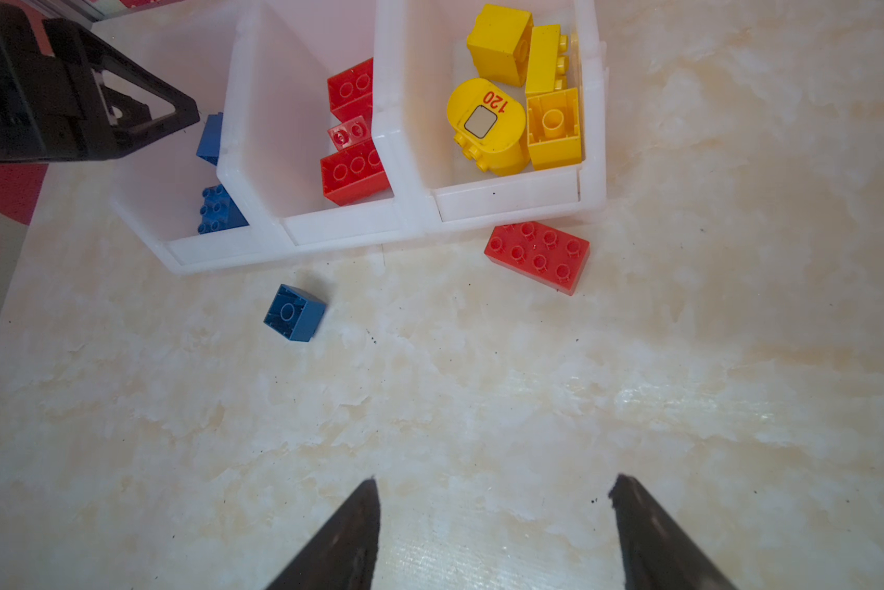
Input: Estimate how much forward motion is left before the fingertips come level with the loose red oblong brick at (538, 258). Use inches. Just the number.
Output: 6.0
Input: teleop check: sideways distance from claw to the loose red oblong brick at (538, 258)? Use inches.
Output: 1.1 right
